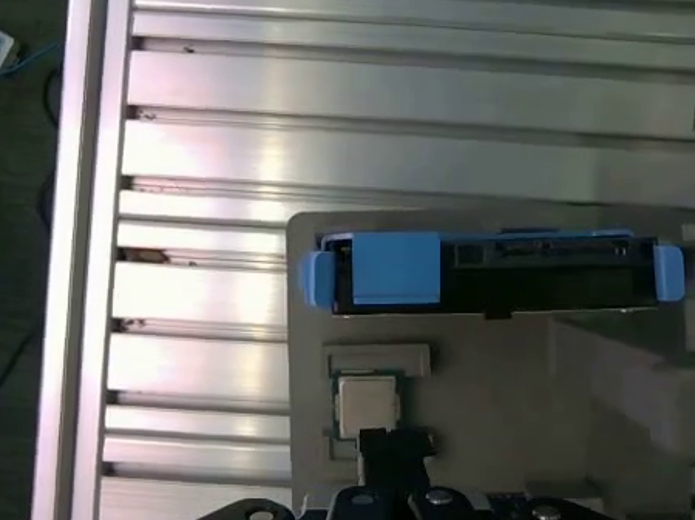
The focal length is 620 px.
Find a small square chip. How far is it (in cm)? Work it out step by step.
Location: (366, 405)
Edges: (335, 407), (399, 407)
Size in pixels = 399 - 335 = 64 px
Physical size ≈ 3.3 cm
Depth = focal length × physical size / size in pixels = 620 × 3.3 / 64 = 32.0 cm
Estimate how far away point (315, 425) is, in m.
0.329
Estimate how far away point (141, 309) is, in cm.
34.2
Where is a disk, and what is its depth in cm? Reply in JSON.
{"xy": [485, 272], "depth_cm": 18.6}
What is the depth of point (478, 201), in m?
0.343
